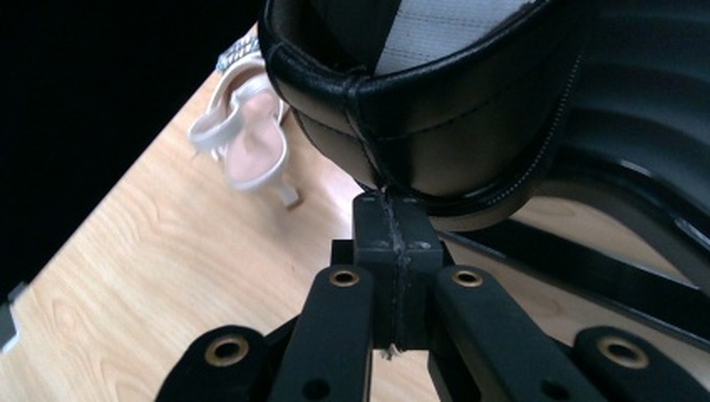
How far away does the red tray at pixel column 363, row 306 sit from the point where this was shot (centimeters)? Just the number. No red tray visible.
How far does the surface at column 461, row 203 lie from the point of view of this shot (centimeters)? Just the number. 12.3
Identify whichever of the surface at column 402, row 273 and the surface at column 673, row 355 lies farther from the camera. surface at column 673, row 355
